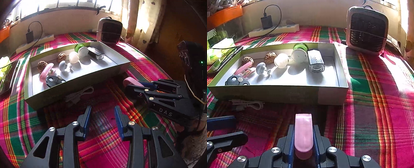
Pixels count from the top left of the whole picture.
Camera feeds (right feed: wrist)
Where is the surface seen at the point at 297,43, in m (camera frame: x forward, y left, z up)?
(0.245, 0.028, 0.094)

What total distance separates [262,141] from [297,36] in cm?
37.6

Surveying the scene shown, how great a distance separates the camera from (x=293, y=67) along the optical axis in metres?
0.23

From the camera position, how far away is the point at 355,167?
0.06m

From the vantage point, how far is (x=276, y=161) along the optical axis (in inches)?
2.45

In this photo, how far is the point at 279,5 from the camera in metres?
0.49

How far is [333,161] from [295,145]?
0.04 metres

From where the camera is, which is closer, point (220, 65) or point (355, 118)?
point (355, 118)

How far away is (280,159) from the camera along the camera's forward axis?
0.211ft

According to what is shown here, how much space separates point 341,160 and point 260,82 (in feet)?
0.62

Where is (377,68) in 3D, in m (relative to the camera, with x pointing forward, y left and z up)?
(0.237, -0.163, 0.042)

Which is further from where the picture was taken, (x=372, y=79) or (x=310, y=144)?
(x=372, y=79)

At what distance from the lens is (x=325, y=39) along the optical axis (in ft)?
1.19

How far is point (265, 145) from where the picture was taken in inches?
4.43

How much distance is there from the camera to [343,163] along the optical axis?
0.191 feet

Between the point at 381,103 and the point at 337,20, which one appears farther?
the point at 337,20

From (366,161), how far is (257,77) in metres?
0.22
